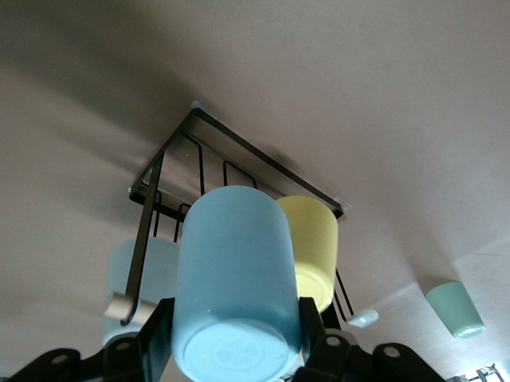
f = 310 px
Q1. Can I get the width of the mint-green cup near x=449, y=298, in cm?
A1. 6.1 cm

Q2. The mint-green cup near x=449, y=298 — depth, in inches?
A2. 22.2 in

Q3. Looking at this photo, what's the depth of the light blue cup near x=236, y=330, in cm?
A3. 12.6 cm

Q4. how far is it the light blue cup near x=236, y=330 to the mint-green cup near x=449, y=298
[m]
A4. 0.583 m

